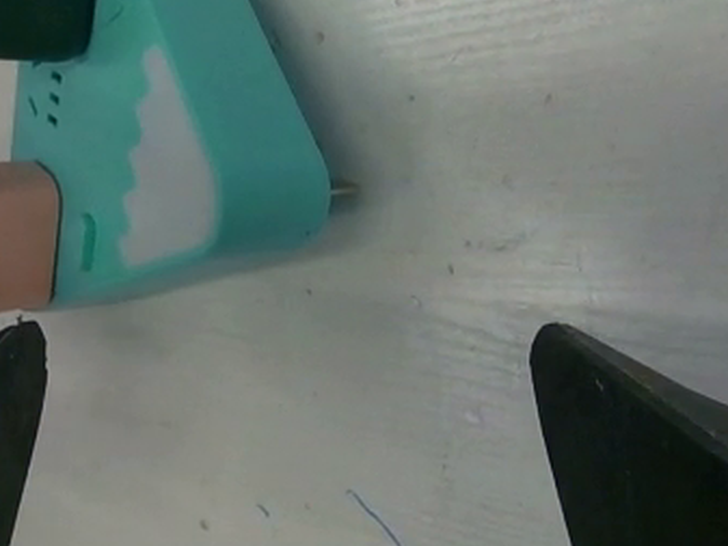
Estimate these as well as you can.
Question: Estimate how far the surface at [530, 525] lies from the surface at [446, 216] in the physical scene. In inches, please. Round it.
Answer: 3 inches

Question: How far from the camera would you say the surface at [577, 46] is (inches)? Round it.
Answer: 7 inches

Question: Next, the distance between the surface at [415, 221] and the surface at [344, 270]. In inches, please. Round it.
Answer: 1 inch

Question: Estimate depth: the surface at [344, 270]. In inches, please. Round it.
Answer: 9 inches

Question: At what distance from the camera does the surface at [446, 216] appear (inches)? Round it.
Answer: 8 inches

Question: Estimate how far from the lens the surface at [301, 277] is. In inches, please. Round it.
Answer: 9 inches

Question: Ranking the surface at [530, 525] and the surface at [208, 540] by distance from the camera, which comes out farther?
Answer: the surface at [208, 540]

